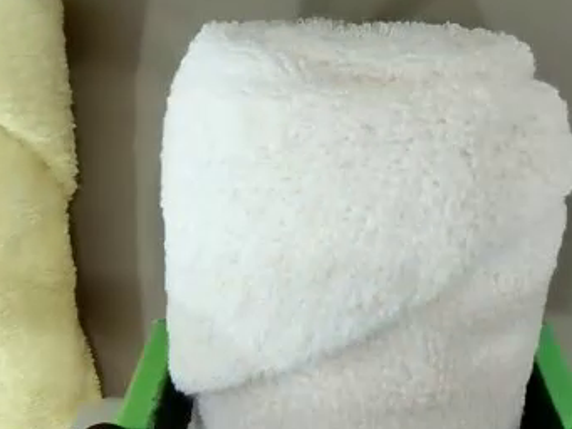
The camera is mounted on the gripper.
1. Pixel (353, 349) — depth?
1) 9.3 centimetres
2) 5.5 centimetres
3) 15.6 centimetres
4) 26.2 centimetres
1) 9.3 centimetres
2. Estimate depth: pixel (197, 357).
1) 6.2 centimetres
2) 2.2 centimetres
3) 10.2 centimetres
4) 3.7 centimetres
3) 10.2 centimetres
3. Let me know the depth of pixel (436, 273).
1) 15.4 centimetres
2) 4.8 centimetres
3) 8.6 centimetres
3) 8.6 centimetres
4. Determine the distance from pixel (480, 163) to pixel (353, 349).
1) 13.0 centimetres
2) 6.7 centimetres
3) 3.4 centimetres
3) 3.4 centimetres
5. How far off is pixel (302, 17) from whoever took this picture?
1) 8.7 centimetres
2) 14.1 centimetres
2) 14.1 centimetres
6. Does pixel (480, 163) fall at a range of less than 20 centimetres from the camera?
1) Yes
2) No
1) Yes
